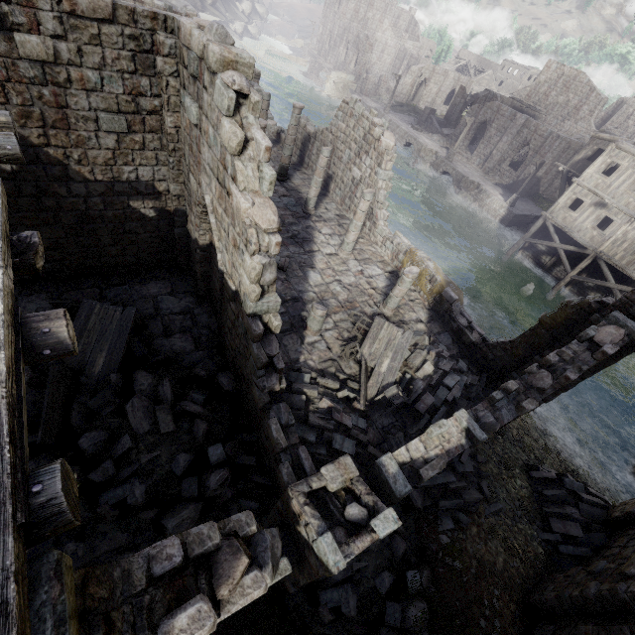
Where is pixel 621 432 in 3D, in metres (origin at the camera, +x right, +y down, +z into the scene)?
(16.45, 6.20, 17.17)

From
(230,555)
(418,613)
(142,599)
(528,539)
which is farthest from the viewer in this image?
(528,539)

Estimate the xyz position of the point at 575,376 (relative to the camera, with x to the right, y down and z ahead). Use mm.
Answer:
(6671, 1524, 8195)

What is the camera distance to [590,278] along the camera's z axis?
77.5 feet

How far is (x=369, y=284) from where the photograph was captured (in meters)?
14.4

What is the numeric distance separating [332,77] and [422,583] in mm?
67244

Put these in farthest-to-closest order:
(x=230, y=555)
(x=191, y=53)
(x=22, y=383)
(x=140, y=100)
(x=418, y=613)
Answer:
1. (x=140, y=100)
2. (x=418, y=613)
3. (x=191, y=53)
4. (x=230, y=555)
5. (x=22, y=383)

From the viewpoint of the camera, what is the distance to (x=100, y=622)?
2.11 m

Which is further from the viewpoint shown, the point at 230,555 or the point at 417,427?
the point at 417,427

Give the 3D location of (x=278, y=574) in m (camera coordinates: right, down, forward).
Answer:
(-0.53, 3.49, 4.30)

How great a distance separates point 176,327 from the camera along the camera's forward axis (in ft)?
32.1

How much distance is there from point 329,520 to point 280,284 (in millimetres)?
8773

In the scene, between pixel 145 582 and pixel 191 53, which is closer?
pixel 145 582

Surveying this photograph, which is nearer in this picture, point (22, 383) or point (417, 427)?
point (22, 383)

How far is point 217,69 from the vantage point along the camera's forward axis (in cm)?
566

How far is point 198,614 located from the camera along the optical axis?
103 inches

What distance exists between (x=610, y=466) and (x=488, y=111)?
40.8 metres

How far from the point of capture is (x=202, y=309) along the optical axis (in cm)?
1042

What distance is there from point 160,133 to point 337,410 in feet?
28.6

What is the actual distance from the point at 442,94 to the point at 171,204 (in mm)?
66125

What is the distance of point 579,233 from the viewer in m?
23.8

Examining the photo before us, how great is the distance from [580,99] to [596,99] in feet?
6.84

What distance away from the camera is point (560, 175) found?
3709cm
